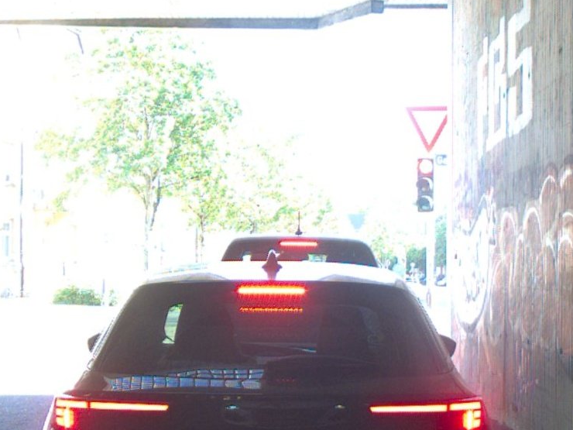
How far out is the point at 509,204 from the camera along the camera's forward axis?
11.9 m

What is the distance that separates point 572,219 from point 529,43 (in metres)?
2.21

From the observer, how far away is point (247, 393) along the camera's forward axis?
4.17 m

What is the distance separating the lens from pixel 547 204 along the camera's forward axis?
1019 centimetres

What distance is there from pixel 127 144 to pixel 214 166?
19.0 feet

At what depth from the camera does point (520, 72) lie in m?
11.4

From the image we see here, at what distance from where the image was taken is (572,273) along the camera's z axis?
9.35m

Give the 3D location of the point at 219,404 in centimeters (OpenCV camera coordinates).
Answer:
(-23, 62, 425)

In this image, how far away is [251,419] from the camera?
4.22m

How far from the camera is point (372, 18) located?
665 inches

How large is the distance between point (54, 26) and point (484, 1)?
22.4 feet

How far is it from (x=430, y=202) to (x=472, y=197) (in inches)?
203

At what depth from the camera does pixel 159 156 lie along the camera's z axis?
5385 cm

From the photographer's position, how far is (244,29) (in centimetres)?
1777

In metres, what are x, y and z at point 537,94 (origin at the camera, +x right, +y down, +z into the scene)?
(2.16, -0.98, 10.71)

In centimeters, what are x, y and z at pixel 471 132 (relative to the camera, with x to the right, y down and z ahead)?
(214, -91, 1449)
